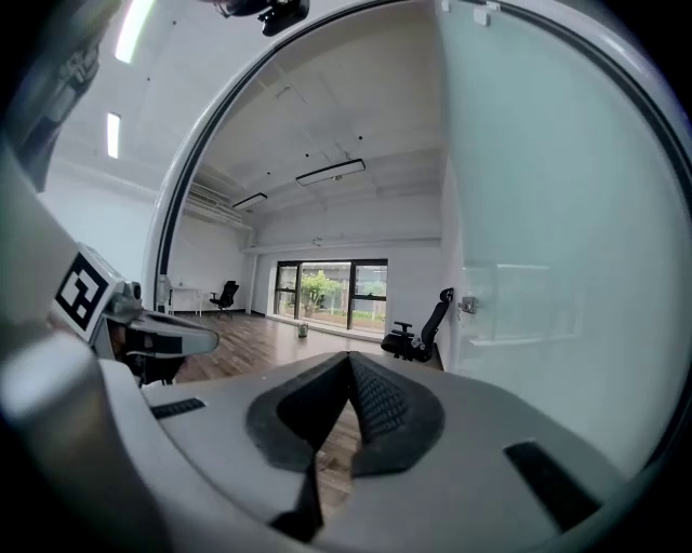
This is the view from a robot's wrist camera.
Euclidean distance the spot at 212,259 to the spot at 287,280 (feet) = 8.4
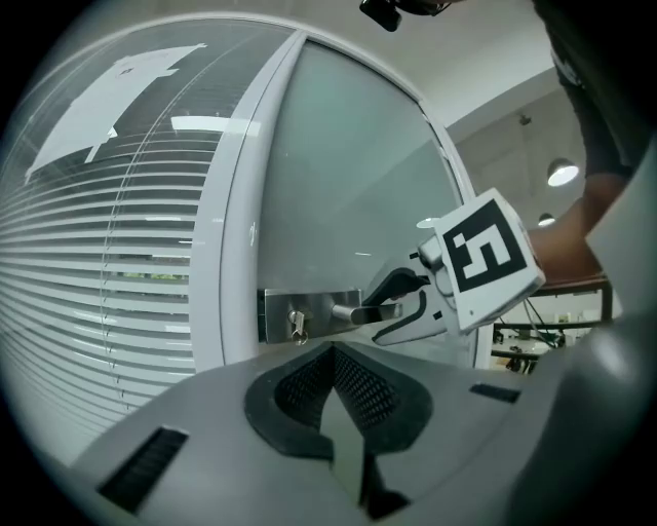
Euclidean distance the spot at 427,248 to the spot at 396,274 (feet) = 0.2
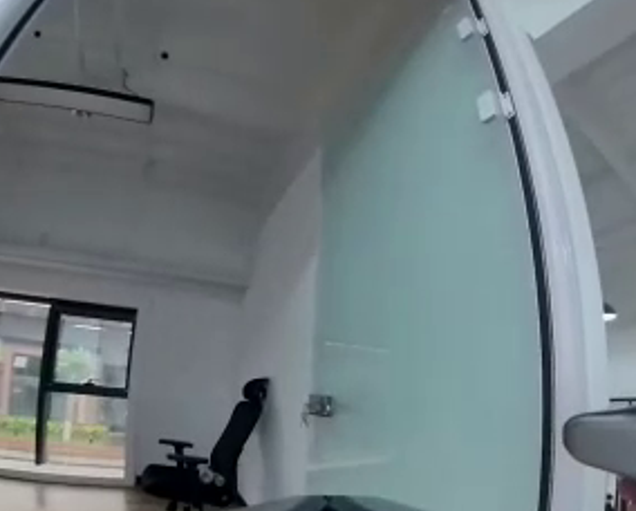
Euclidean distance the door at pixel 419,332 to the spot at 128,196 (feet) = 11.9
